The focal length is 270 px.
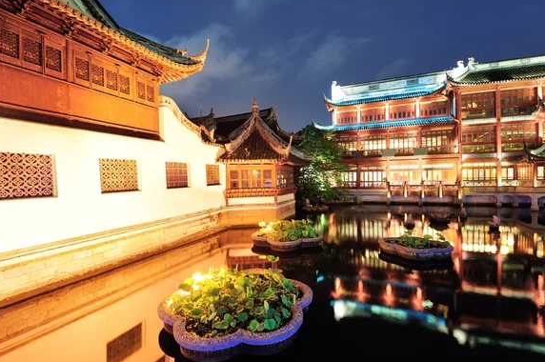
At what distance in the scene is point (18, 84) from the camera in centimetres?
729

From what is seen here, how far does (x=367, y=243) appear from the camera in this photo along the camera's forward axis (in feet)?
39.5

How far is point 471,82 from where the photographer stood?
25.0m

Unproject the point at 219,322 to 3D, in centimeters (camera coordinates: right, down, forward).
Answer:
(-92, 248, 482)

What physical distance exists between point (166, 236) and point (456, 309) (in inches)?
395

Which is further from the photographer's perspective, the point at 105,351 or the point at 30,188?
the point at 30,188

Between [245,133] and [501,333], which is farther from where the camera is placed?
[245,133]

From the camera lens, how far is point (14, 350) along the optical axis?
5027 millimetres

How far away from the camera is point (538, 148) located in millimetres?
22807

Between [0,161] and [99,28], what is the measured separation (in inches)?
178

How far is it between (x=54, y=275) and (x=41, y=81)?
5.42 m

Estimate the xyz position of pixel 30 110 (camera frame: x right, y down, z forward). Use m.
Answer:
(-6.54, -1.90, 7.50)

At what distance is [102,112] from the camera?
936cm

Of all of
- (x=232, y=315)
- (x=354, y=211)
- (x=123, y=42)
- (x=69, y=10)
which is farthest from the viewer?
(x=354, y=211)

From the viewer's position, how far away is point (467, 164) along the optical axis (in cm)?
2606

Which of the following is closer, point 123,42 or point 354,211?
point 123,42

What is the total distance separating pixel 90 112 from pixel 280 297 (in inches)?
329

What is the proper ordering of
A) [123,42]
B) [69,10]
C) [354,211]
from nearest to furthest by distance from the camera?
1. [69,10]
2. [123,42]
3. [354,211]

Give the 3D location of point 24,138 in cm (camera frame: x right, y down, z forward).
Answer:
(-637, -109, 711)

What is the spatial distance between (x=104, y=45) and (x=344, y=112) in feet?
91.3

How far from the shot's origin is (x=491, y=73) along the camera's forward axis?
26.4 metres

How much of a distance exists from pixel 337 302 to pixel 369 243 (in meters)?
5.94

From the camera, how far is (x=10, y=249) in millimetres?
6651
